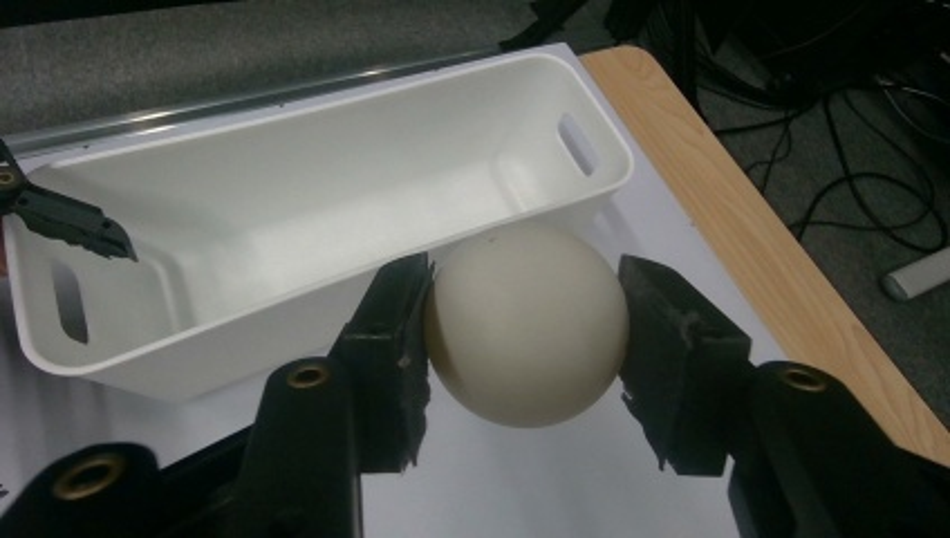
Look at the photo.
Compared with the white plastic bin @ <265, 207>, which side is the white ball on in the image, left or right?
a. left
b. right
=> b.
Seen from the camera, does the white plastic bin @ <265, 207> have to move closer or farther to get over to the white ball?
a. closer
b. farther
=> a.
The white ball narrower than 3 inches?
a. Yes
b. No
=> a.
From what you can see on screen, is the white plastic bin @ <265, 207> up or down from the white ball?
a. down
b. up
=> b.
